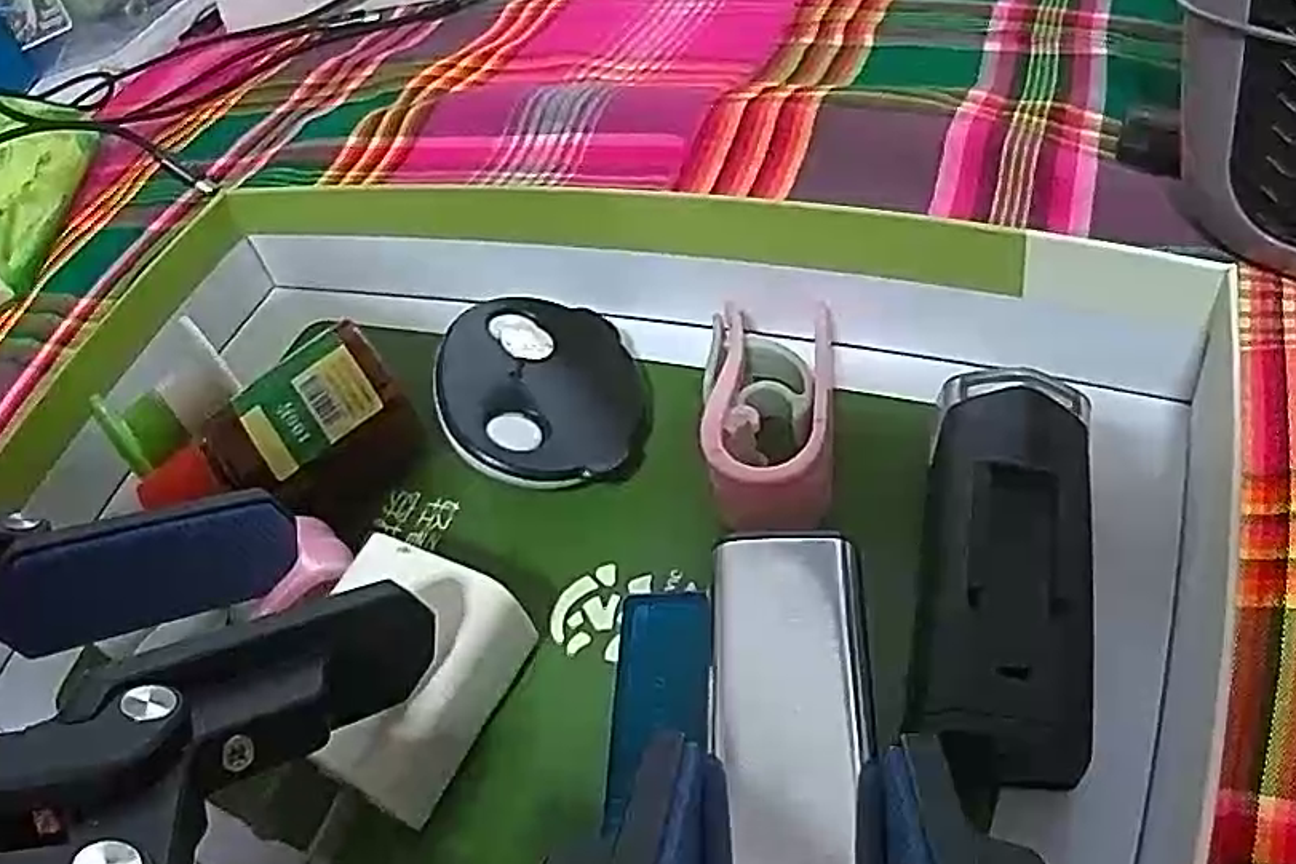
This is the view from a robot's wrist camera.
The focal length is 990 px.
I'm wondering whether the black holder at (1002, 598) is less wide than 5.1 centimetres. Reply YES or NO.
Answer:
YES.
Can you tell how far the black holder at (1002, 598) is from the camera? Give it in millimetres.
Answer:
135 millimetres.
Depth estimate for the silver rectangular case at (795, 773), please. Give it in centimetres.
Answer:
12.0 centimetres.
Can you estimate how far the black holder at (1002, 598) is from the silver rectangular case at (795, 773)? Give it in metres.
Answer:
0.039 metres.
